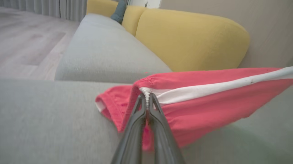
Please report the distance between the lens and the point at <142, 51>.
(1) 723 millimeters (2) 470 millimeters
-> 1
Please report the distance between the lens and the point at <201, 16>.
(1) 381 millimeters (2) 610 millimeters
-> 2
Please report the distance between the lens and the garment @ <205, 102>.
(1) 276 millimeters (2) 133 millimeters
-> 2
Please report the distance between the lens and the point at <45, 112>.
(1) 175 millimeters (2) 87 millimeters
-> 1
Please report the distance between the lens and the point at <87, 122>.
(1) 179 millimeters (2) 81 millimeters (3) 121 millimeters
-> 1
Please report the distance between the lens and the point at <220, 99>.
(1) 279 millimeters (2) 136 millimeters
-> 2
